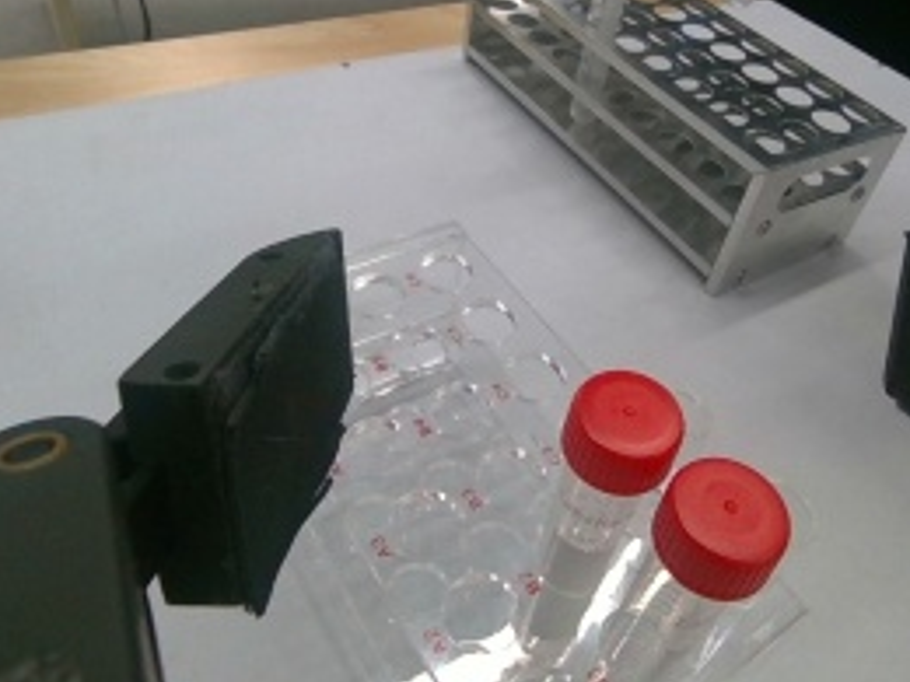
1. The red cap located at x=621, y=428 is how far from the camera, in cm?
Roughly 13.2cm.
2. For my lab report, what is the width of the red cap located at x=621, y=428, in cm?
Just about 1.9cm.
